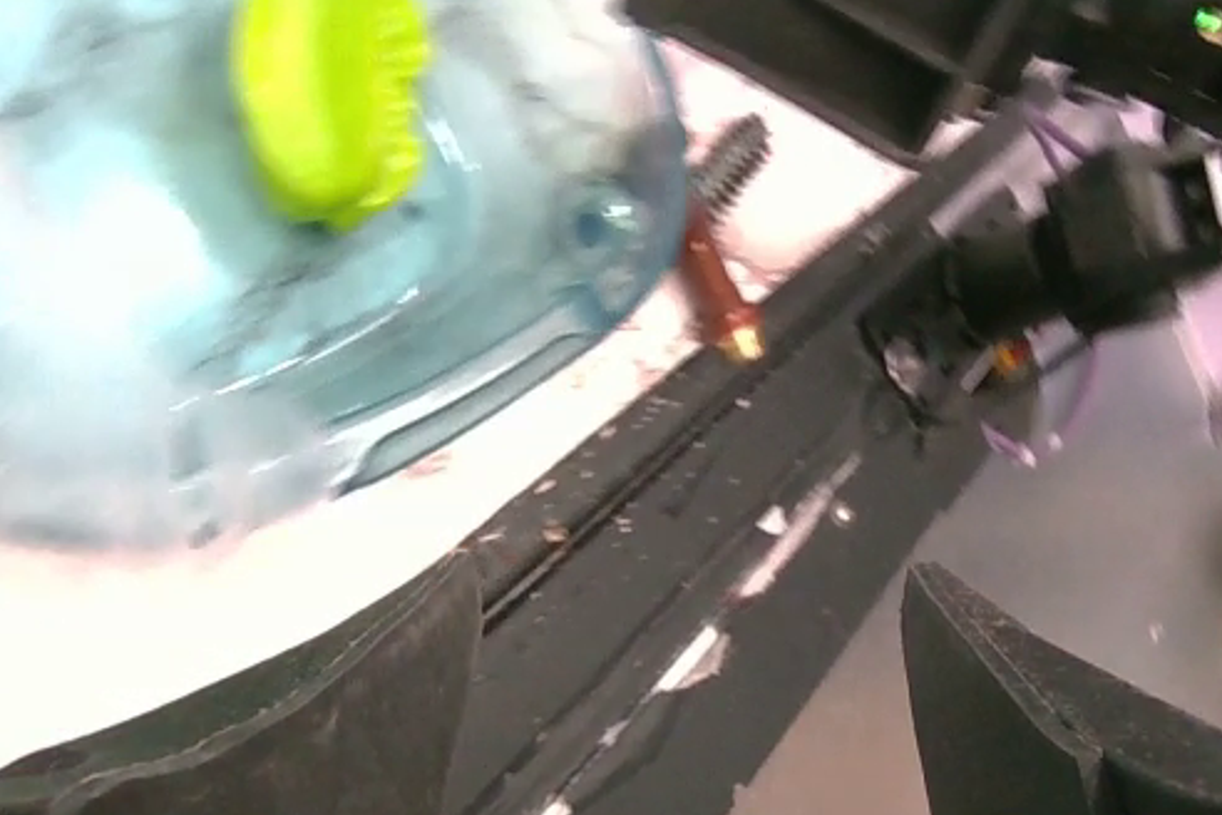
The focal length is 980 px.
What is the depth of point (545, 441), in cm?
36.2
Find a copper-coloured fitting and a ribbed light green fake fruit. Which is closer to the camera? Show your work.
Copper-coloured fitting: at (716, 282), depth: about 40.9 cm
Ribbed light green fake fruit: at (329, 73), depth: about 27.6 cm
Depths: 27.6 < 40.9
Closer: ribbed light green fake fruit
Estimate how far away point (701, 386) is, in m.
0.420
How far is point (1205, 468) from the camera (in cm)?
77.3
